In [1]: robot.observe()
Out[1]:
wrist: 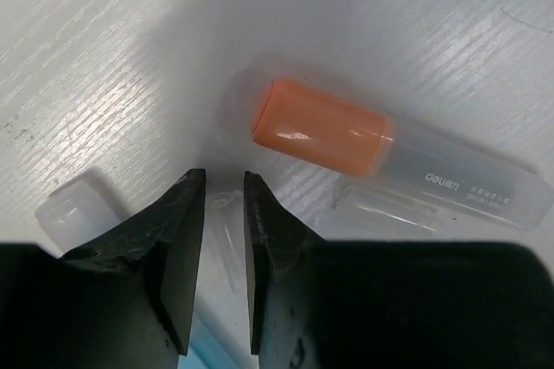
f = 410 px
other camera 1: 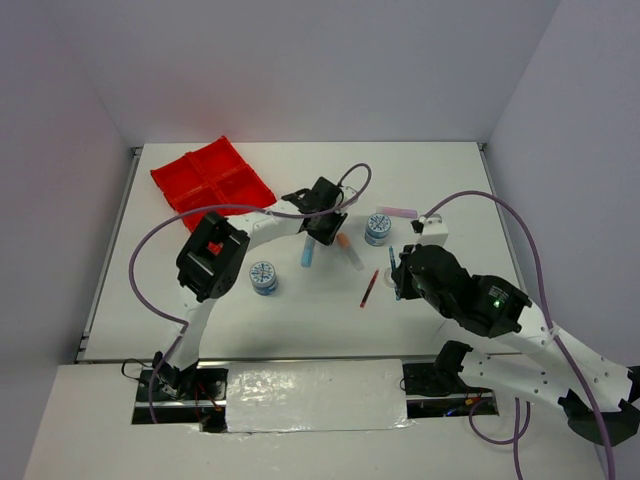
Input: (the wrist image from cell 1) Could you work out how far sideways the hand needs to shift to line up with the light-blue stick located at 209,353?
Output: Left by 0.5 centimeters.
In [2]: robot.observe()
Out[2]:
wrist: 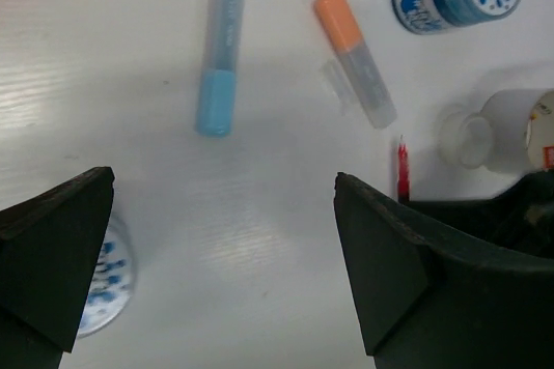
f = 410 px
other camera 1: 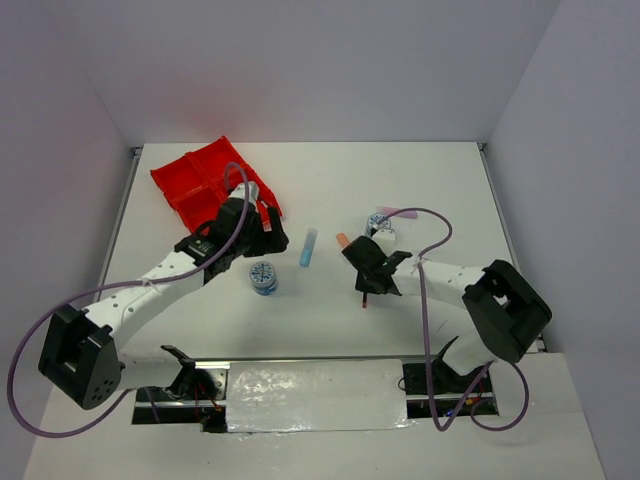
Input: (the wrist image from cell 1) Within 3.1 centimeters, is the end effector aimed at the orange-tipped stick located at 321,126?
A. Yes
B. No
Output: B. No
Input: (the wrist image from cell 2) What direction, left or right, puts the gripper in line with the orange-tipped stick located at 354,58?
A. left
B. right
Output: B. right
